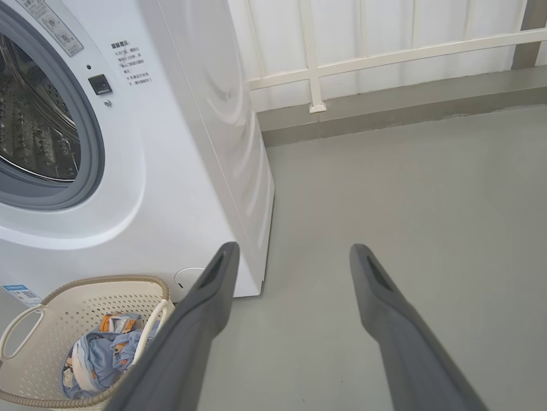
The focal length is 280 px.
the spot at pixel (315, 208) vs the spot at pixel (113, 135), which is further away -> spot at pixel (315, 208)
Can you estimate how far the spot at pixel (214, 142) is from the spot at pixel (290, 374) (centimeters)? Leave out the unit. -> 38.4
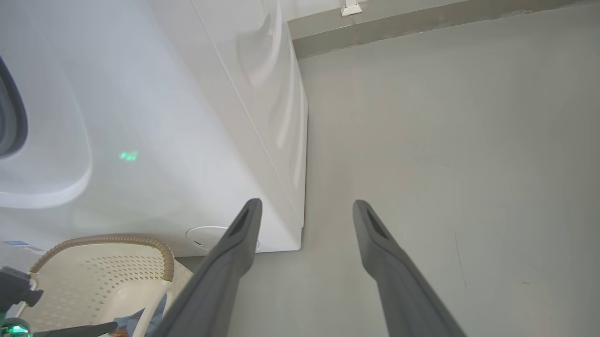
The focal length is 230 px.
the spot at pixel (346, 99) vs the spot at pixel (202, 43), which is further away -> spot at pixel (346, 99)
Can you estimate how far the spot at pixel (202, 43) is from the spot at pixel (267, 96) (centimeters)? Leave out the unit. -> 13.0
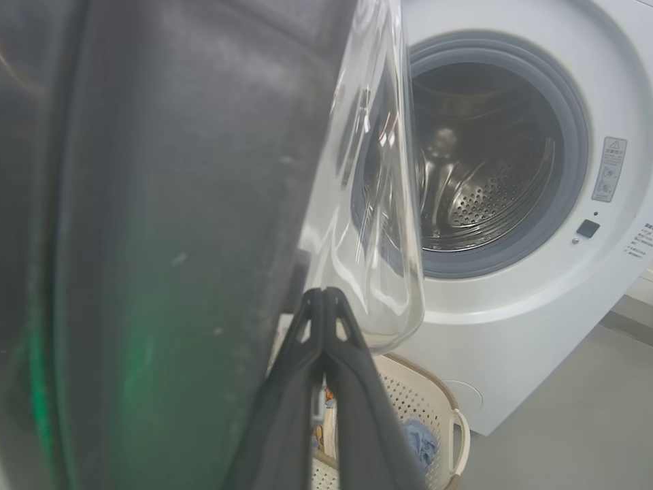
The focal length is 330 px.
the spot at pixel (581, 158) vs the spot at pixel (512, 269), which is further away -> spot at pixel (512, 269)
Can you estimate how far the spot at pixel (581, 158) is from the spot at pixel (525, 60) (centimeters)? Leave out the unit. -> 14.0
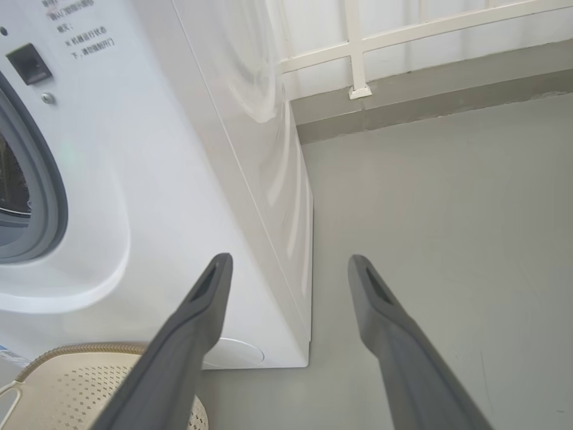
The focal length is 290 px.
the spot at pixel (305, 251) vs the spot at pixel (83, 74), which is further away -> spot at pixel (305, 251)
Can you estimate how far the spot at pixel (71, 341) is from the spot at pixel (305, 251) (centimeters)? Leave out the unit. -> 37.8
